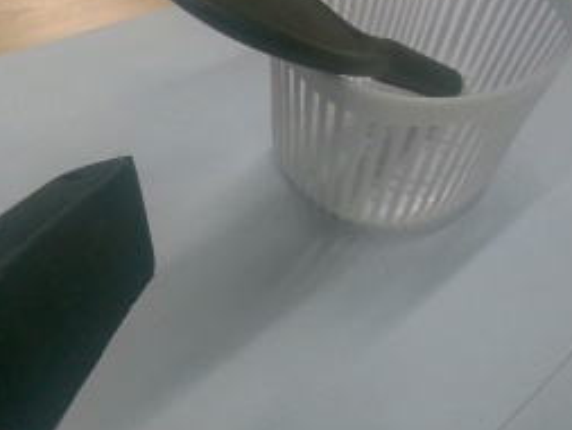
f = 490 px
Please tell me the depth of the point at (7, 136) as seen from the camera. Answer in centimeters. about 25.8cm
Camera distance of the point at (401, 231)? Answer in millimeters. about 237mm
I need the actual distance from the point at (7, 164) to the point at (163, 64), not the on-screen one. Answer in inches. about 3.8in
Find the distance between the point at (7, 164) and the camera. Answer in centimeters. about 24.9cm
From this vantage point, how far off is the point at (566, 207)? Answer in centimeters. about 24.9cm
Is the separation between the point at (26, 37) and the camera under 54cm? yes
